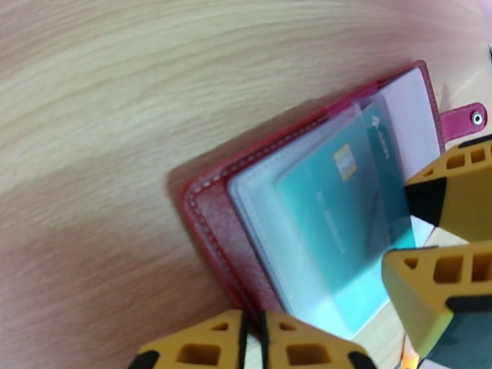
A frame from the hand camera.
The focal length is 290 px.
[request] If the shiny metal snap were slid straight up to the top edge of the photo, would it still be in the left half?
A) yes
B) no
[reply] B) no
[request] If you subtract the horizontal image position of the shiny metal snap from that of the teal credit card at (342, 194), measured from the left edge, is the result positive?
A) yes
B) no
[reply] B) no
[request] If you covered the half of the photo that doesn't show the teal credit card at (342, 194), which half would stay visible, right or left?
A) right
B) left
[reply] A) right
